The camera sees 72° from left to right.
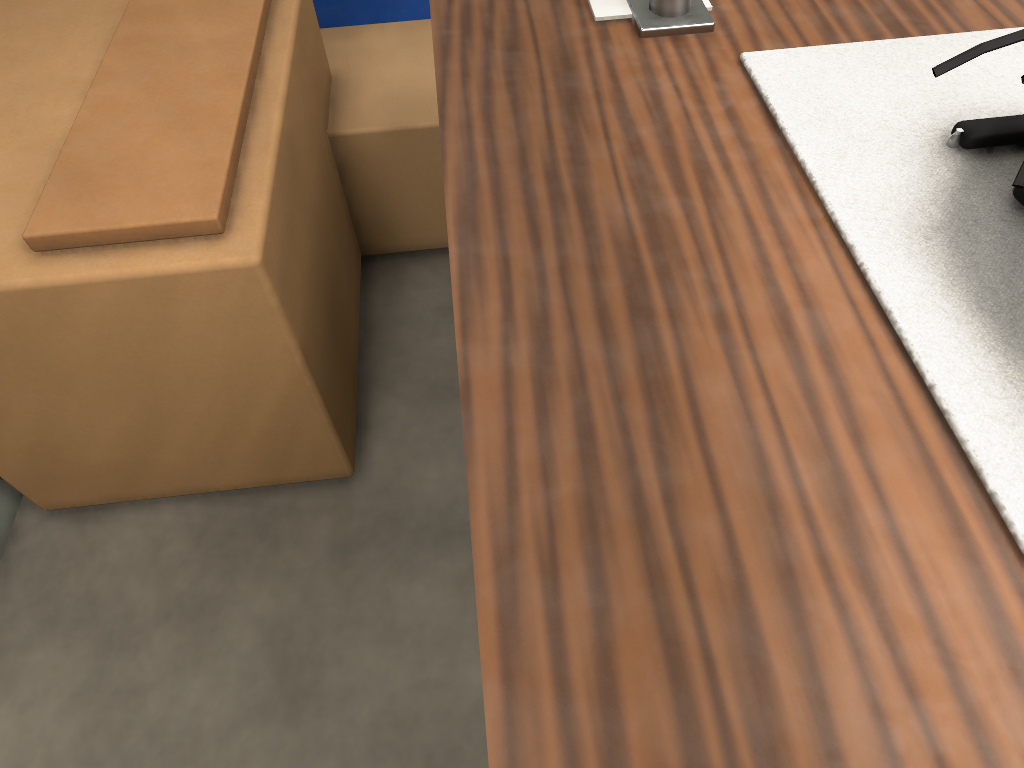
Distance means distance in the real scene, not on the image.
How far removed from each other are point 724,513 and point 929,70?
25.94 inches

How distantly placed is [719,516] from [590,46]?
2.191 feet

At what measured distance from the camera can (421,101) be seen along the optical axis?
1.505m

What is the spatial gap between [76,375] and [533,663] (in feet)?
2.945

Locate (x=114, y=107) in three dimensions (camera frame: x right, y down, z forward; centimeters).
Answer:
(-60.3, -42.0, 106.2)

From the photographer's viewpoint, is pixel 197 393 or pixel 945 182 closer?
pixel 945 182

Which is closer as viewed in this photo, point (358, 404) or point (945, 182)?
point (945, 182)

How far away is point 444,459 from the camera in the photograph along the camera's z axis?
1381 millimetres

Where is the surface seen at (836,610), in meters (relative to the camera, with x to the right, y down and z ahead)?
(0.218, 0.152, 0.470)

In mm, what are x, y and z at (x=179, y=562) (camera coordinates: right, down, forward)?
(-605, 325, 1273)

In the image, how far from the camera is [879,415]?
1.838 feet

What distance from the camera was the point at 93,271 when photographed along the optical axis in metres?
0.894

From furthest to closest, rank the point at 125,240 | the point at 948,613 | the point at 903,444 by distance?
the point at 125,240, the point at 903,444, the point at 948,613

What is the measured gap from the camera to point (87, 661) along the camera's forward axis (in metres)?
1.174

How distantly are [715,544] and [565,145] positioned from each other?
48.4cm

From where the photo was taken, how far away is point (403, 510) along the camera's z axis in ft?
4.326

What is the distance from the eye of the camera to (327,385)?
1206 mm

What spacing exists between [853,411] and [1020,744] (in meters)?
0.243

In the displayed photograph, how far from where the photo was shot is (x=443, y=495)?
1334mm

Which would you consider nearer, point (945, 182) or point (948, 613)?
point (948, 613)

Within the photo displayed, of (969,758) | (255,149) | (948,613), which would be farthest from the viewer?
(255,149)

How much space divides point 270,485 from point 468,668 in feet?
1.706

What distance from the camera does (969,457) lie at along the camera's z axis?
0.529 meters
